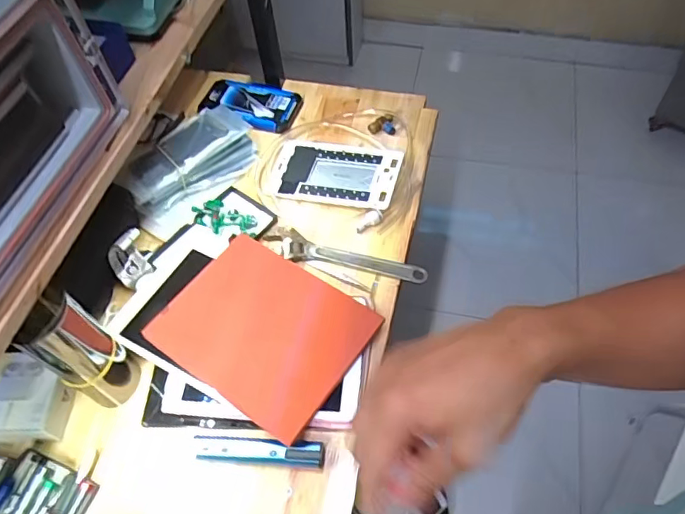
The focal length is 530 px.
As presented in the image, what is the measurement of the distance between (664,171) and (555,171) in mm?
321

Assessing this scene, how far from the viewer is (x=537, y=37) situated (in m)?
1.72

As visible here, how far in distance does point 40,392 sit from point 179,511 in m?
0.21

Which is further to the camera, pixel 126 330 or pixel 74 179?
pixel 126 330

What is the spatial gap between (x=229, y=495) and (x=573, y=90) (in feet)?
5.40

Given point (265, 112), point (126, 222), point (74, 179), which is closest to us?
point (74, 179)

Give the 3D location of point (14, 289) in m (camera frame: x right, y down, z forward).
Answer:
(-0.254, 0.025, 0.407)

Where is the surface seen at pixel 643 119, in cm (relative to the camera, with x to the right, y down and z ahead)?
(96.0, -43.8, 167.7)

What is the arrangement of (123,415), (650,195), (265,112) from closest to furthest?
(123,415) → (265,112) → (650,195)

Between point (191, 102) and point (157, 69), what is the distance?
382mm

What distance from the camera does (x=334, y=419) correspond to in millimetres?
620

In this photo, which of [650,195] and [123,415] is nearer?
[123,415]

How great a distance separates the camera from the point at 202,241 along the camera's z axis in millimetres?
743

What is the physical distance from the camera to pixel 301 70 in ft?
6.07

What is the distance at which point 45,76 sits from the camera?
1.421ft

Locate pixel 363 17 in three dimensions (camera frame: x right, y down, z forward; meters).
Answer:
(0.069, -0.796, 1.746)

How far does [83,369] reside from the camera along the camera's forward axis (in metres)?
0.58

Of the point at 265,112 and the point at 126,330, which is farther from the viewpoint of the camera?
the point at 265,112

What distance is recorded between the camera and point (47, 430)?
60.4 centimetres

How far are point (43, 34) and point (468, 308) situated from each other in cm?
122.1

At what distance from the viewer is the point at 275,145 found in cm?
86.5

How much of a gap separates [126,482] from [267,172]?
478 millimetres

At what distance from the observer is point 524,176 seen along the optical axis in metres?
1.80
